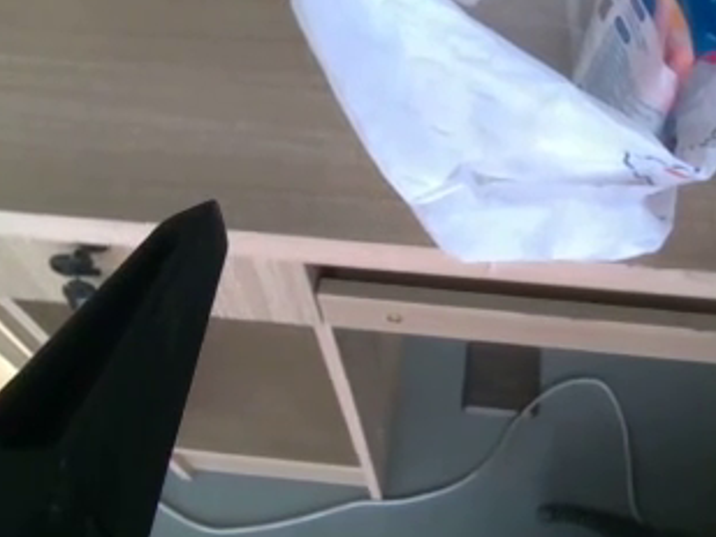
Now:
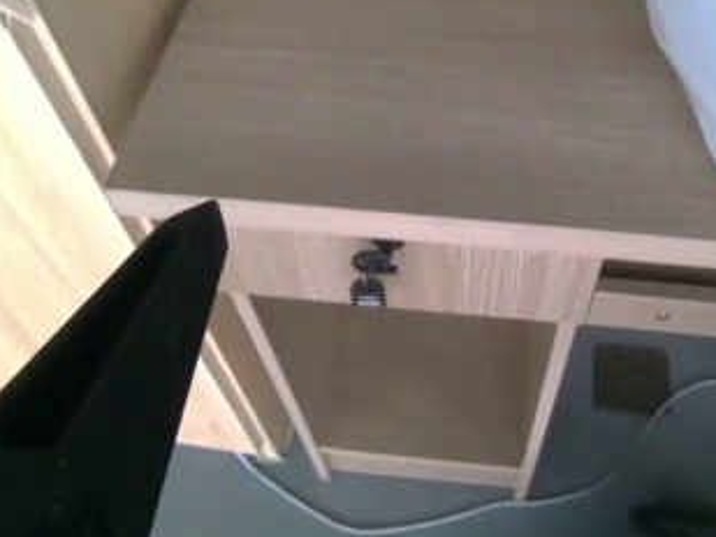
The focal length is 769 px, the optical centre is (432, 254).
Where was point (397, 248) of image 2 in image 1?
[98, 252]
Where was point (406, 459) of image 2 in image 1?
[253, 458]
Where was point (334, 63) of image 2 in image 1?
[48, 66]
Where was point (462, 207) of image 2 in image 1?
[131, 209]
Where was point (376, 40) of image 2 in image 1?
[97, 43]
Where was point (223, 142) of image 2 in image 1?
out of view
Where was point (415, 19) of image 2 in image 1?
[143, 21]
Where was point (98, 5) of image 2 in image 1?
out of view
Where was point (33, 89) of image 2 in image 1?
out of view
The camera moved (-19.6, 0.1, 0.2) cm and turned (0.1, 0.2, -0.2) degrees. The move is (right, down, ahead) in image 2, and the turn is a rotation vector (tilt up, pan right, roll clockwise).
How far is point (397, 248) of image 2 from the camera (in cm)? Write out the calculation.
Same point in image 1: (98, 252)
Lens distortion: small
Corrected for the turn = (98, 252) rotated by (-0.1, -0.2, 0.2) degrees = (95, 252)
Shift in x = 95 - 397 = -302 px
Pixels from centre = 95 - 432 = -337 px
Depth = (focal length * move right - pixels from centre * move ahead) / shift = (769 * (-19.6) - (-337) * 0.2) / (-302) = (-15072.4 - (-67.4)) / (-302) = -15005 / (-302) = 49.7 cm
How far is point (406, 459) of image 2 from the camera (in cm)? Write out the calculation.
Same point in image 1: (253, 458)
Lens distortion: small
Corrected for the turn = (253, 458) rotated by (-0.1, -0.2, 0.2) degrees = (249, 459)
Shift in x = 249 - 406 = -157 px
Pixels from centre = 249 - 432 = -183 px
Depth = (focal length * move right - pixels from centre * move ahead) / shift = (769 * (-19.6) - (-183) * 0.2) / (-157) = (-15072.4 - (-36.6)) / (-157) = -15035.8 / (-157) = 95.8 cm
